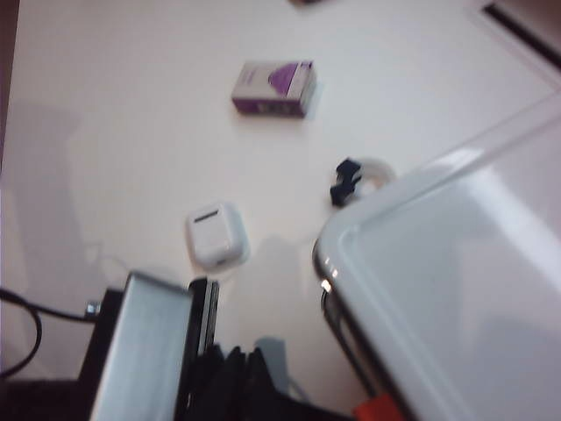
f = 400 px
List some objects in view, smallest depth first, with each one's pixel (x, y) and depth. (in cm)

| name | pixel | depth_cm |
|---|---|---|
| white plastic tray | [450, 271] | 12.9 |
| black plastic clip | [348, 174] | 32.8 |
| white tape roll | [375, 174] | 33.2 |
| purple and white box | [285, 88] | 38.6 |

